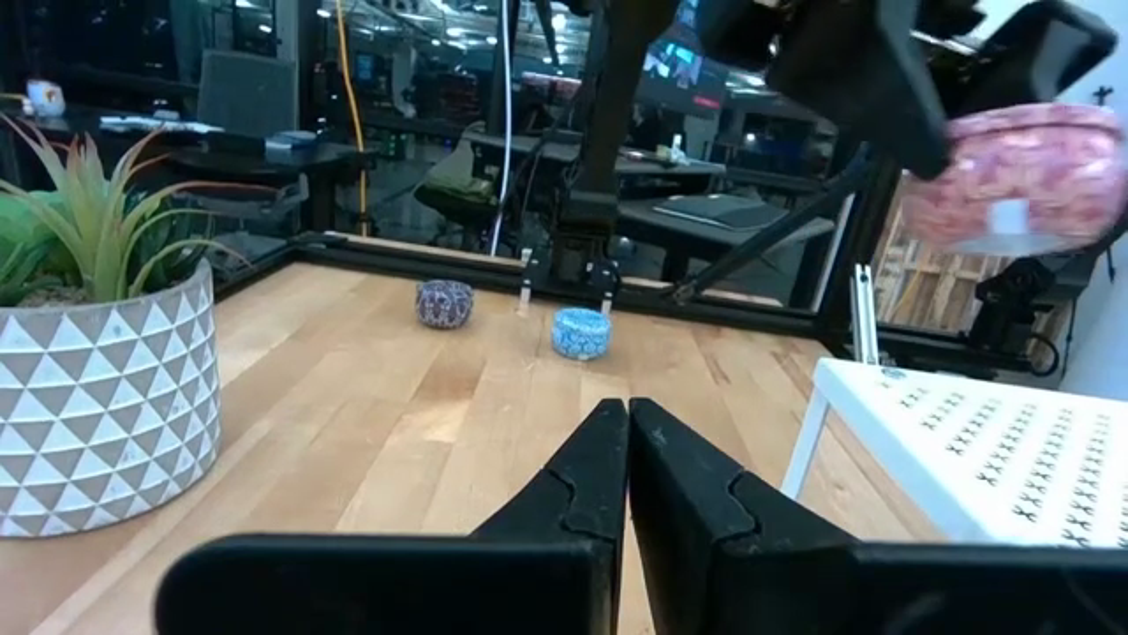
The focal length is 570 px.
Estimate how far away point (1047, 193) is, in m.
0.185
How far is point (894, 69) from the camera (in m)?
0.216
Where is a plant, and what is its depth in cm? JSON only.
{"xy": [99, 228], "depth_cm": 27.6}
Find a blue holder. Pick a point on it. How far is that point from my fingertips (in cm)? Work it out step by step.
Where the fingertips would meet: pixel (622, 423), depth ≈ 11.0 cm
Blue holder: pixel (582, 325), depth ≈ 59.6 cm
Forward = object depth - fingertip depth = 59.6 - 11.0 = 48.6 cm
Right of the fingertips ≈ 0.4 cm
Down from the fingertips ≈ -1.7 cm
Total distance = sqrt(forward^2 + right^2 + down^2) = sqrt(48.6^2 + 0.4^2 + (-1.7)^2) = 48.6 cm
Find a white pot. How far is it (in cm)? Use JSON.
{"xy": [108, 364], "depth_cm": 27.4}
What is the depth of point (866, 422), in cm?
21.8
